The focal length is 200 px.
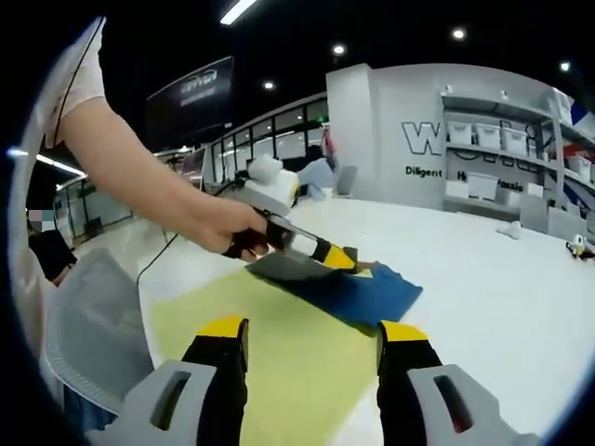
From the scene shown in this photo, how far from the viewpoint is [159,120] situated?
657mm

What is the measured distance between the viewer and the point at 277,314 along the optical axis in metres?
0.299

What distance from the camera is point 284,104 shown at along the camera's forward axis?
146.95 inches

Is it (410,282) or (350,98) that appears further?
(350,98)

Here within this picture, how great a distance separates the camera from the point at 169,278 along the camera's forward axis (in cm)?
40.2

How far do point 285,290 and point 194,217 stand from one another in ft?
0.722

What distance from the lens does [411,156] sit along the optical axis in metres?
2.275

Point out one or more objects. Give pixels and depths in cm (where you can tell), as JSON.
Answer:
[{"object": "folded blue garment", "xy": [367, 293], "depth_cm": 33.0}, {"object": "yellow template", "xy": [270, 344], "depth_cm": 23.8}, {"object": "grey chair", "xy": [84, 316]}]

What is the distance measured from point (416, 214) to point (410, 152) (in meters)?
1.942

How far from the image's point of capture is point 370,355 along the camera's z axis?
20.6cm

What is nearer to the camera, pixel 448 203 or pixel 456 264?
pixel 456 264

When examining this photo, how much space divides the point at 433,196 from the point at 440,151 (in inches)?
24.24

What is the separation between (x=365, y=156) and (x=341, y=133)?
52.2 cm

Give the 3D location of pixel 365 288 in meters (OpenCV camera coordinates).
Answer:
(0.106, 0.104, 0.345)

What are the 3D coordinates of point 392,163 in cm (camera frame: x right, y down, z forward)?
(118.0, -96.4, 247.3)

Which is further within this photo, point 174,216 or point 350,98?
point 350,98

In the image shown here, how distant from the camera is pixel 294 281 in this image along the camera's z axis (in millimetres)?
387

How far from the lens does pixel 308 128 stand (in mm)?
3794
